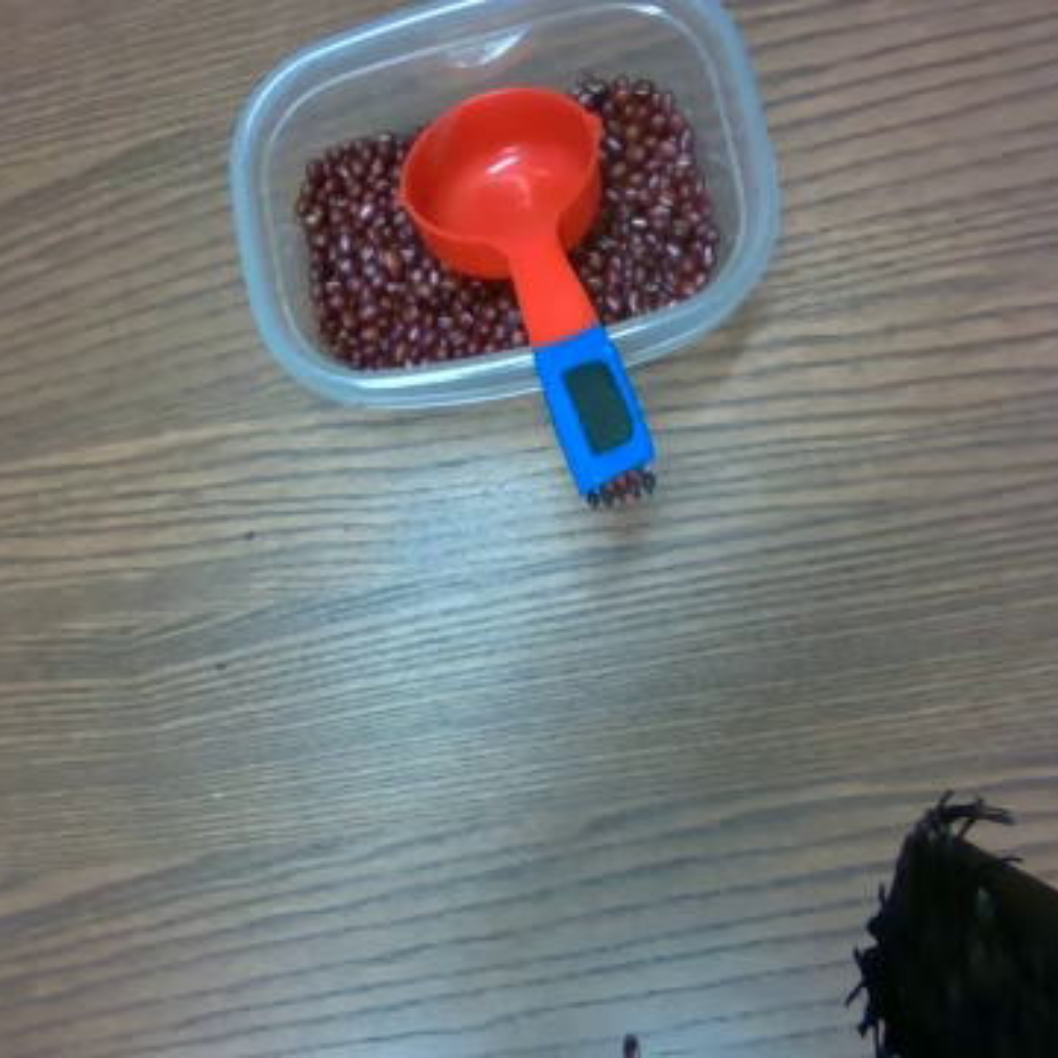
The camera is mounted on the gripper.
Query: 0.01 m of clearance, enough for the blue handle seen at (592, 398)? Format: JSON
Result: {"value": false}
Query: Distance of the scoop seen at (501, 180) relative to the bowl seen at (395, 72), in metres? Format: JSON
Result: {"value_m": 0.052}
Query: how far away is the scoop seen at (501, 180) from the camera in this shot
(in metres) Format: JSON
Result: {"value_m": 0.330}
